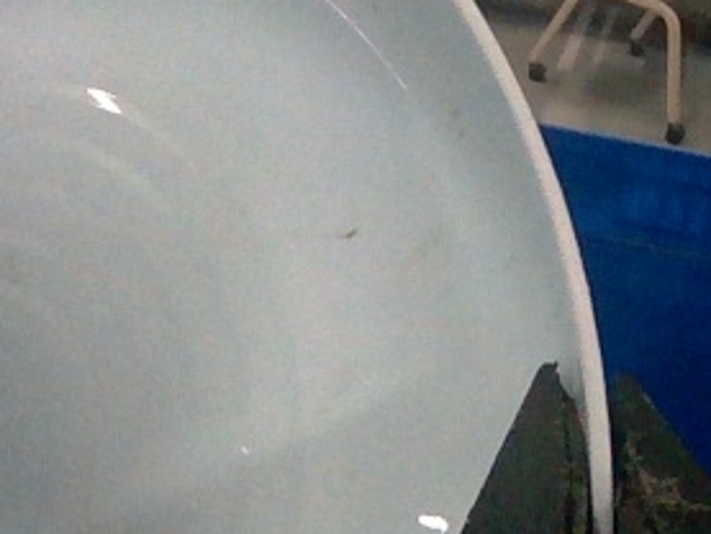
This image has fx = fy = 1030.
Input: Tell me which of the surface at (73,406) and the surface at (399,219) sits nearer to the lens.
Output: It looks like the surface at (399,219) is nearer.
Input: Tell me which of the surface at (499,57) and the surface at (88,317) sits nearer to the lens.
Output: It looks like the surface at (499,57) is nearer.
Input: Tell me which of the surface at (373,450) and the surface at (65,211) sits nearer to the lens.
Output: It looks like the surface at (373,450) is nearer.
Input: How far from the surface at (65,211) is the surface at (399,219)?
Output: Close to 4.9 centimeters.
